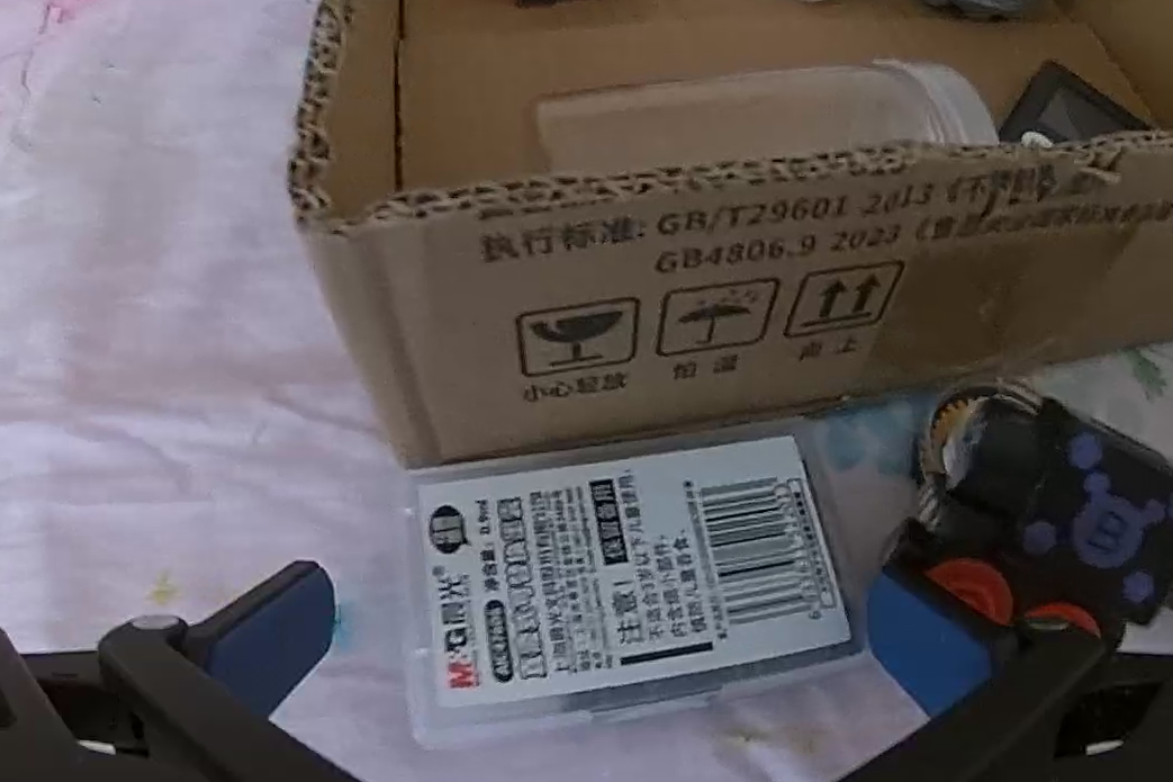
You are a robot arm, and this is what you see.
Q: If something struck the cardboard box at <836, 315> on its right as seen in the photo, would the cardboard box at <836, 315> move toward the middle or the edge of the frame?
A: the middle
Q: Suppose the arm on whichever side of the frame is closer handles the cardboard box at <836, 315>. Is that the right-side arm?
A: yes
